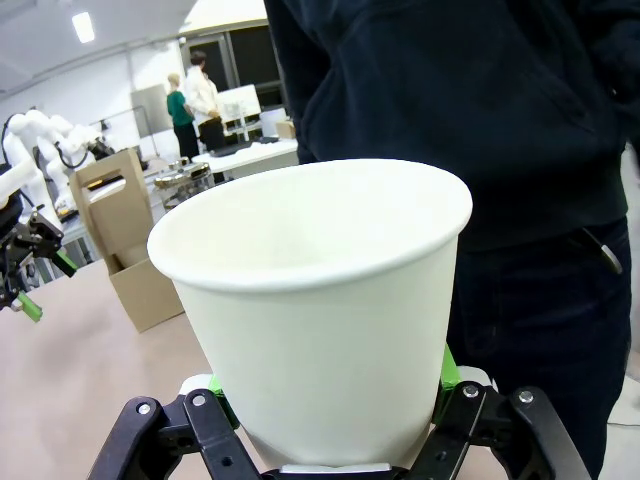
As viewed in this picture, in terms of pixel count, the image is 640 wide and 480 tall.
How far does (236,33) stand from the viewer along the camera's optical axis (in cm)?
552.3

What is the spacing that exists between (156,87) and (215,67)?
109.7cm

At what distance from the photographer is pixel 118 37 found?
4.182 meters

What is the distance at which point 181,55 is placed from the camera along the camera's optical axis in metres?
5.339

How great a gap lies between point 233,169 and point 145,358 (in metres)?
1.145

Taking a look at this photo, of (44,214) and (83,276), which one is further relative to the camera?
(44,214)

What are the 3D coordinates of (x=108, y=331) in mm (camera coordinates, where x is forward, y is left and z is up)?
(455, 305, -121)

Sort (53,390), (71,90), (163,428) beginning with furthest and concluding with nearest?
1. (71,90)
2. (53,390)
3. (163,428)

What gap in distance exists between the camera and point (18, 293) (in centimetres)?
31.9

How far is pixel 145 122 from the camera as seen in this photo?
17.603 feet

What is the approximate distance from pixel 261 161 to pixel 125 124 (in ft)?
16.714

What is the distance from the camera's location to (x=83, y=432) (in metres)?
0.284

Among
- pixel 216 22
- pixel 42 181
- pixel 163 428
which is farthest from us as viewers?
pixel 216 22

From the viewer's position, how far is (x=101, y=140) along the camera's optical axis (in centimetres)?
184.4

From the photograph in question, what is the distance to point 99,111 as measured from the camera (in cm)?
494.4

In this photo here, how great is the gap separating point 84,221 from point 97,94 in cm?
607.1

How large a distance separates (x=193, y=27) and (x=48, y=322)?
6.163 metres

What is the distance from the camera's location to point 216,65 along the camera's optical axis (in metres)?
5.657

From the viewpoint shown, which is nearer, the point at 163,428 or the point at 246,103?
the point at 163,428

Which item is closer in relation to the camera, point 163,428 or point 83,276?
point 163,428

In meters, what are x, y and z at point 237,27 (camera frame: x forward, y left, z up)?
(5.461, 1.449, 3.852)

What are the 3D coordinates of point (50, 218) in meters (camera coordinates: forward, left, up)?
(1.682, 1.546, 0.168)

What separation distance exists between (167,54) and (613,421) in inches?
271.34
